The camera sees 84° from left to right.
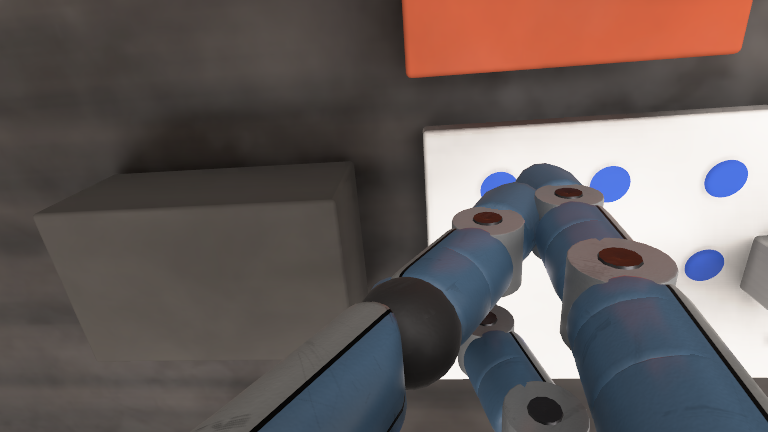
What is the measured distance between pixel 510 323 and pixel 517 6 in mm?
100

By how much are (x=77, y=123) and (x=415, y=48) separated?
0.600ft

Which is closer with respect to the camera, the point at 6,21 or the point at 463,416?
the point at 6,21

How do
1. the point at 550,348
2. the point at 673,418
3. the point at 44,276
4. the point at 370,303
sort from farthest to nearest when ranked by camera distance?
the point at 44,276, the point at 550,348, the point at 370,303, the point at 673,418

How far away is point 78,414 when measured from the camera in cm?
31.0

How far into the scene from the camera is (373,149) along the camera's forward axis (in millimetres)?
214

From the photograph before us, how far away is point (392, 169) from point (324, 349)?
16.3 centimetres

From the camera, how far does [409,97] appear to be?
0.20 metres

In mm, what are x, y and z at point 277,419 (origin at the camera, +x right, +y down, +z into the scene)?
(-12, 24, 50)

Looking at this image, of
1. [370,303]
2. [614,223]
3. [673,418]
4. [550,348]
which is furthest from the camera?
[550,348]

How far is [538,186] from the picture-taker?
116 millimetres

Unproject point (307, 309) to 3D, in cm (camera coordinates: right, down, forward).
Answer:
(-3.4, 4.1, 18.9)

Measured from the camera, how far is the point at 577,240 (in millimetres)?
86

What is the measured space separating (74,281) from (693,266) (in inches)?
11.49

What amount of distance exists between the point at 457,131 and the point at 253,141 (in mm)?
101

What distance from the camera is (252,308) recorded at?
0.19m

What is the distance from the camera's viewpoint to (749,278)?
21.0 centimetres

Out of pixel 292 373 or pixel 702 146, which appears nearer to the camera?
pixel 292 373

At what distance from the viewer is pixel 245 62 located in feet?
0.66

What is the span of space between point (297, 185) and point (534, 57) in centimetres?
10.6

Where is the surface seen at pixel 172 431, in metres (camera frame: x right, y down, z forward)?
(-0.152, 0.155, 0.310)

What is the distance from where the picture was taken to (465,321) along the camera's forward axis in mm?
76

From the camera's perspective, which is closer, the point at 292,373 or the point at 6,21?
the point at 292,373
